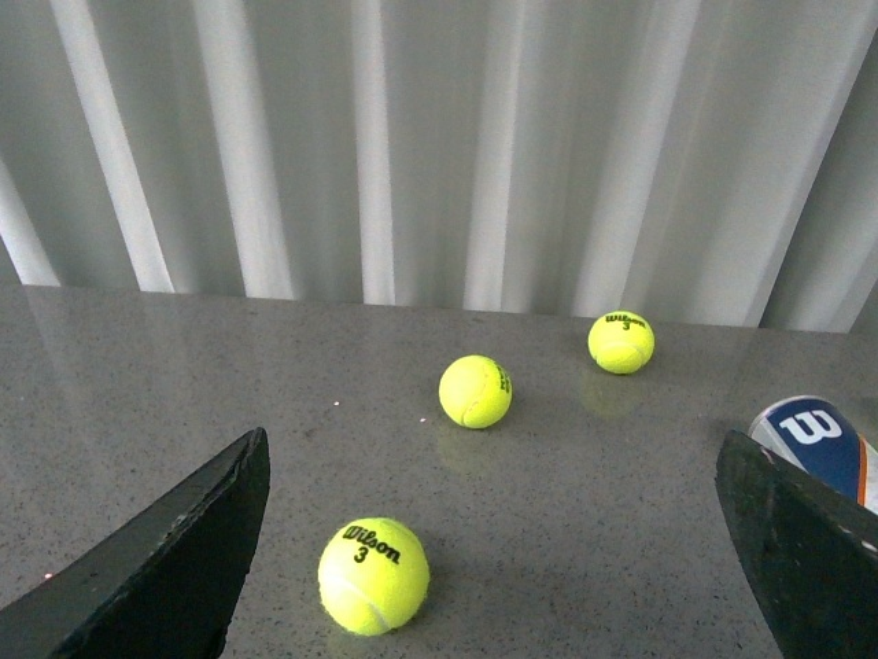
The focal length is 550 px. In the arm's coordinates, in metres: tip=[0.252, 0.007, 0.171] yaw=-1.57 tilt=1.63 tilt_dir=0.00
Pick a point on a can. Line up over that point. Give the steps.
Can: pixel (803, 429)
Where the gripper would land: below the image
Error right in the image: about 0.243 m
Error up in the image: about 0.222 m
Image right, in the arm's axes = (cos(yaw), sin(yaw)) = (cos(-1.57), sin(-1.57)) = (0.001, -1.000)
Image up, in the arm's axes = (-sin(yaw), cos(yaw)) = (1.000, 0.001)
Move = error right * image right + error up * image up = 0.243 * (0.001, -1.000) + 0.222 * (1.000, 0.001) = (0.222, -0.243) m
Goal = tip + move = (0.252, 0.007) + (0.222, -0.243) = (0.474, -0.236) m
Length of the move = sqrt(0.222^2 + (-0.243)^2) = 0.329 m
Lined up already (within 0.02 m)? 0.329 >= 0.02, so no
